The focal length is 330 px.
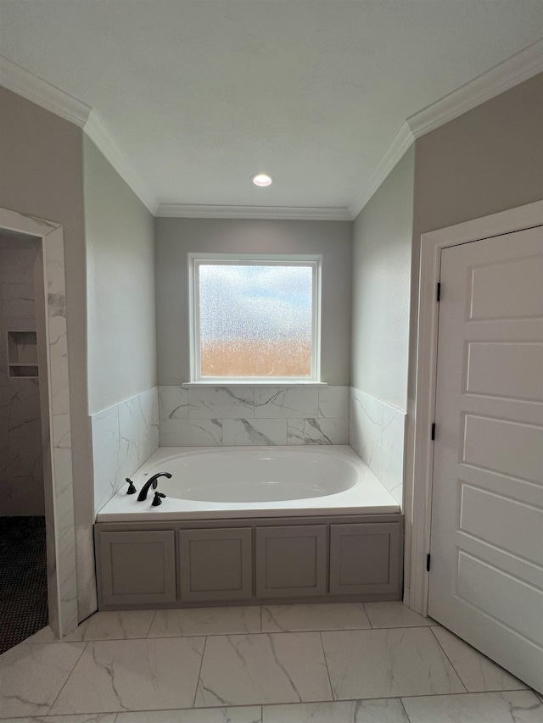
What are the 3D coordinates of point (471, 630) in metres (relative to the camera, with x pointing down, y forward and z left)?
(1.32, 1.64, -0.98)

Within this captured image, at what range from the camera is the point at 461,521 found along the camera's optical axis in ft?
5.50

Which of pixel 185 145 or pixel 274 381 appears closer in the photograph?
pixel 185 145

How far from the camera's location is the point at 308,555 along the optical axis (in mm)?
1901

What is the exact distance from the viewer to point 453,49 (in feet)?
4.28

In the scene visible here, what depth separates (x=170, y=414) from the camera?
291 centimetres

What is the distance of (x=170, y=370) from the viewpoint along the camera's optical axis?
2902 millimetres

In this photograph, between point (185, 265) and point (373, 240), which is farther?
point (185, 265)

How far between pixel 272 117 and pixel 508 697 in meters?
2.83

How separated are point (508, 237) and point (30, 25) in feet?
6.68

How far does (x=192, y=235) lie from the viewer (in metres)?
2.83

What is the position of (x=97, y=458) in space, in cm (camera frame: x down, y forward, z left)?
(53, 183, 95)

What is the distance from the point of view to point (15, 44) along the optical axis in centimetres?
128

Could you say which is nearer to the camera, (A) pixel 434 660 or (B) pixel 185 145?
(A) pixel 434 660

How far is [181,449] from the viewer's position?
2.85m

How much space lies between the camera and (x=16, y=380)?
2748mm

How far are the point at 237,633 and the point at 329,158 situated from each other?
271 cm

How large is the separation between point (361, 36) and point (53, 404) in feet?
6.67

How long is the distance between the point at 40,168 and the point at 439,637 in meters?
3.00

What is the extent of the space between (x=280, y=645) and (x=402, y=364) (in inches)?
62.1

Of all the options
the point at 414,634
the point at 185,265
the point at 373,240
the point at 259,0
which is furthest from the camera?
the point at 185,265

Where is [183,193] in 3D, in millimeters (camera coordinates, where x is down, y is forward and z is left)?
(-1275, 2535, 666)

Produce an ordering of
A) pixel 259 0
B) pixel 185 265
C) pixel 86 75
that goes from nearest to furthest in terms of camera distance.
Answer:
pixel 259 0, pixel 86 75, pixel 185 265
